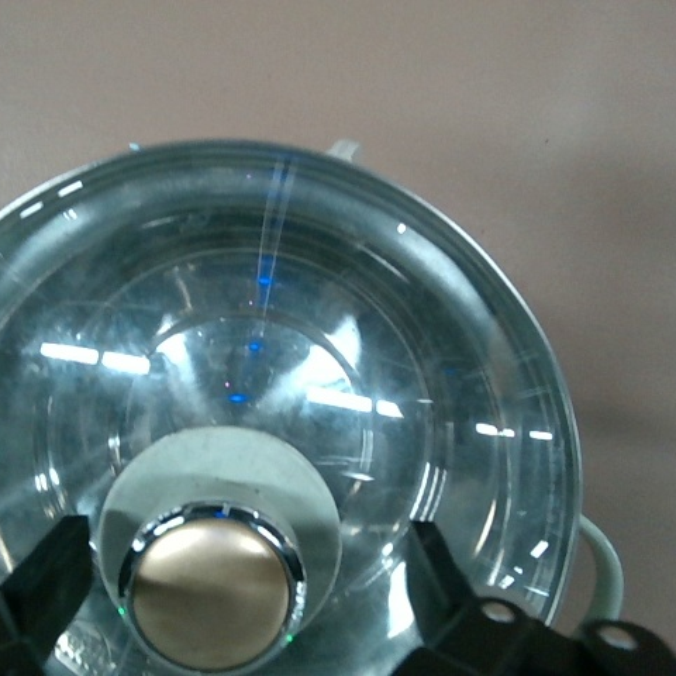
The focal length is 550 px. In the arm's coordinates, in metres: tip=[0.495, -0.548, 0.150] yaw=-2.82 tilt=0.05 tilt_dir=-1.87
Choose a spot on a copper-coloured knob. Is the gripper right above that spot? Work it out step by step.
Copper-coloured knob: at (213, 599)
Going straight down, the gripper lands at: (250, 550)
Error right in the picture ≈ -0.008 m
Error up in the picture ≈ 0.002 m
Picture right, in the arm's axes = (cos(yaw), sin(yaw)) = (cos(-2.82), sin(-2.82)) = (-0.949, -0.316)
Picture up, in the arm's axes = (-sin(yaw), cos(yaw)) = (0.316, -0.949)
Move = error right × picture right + error up × picture up = -0.008 × (-0.949, -0.316) + 0.002 × (0.316, -0.949) = (0.008, 0.001) m
New position = tip + move = (0.495, -0.548) + (0.008, 0.001) = (0.503, -0.547) m
Length of the move = √(0.008² + 0.001²) = 0.008 m
Lined up (within 0.02 m)? 0.008 < 0.02, so yes
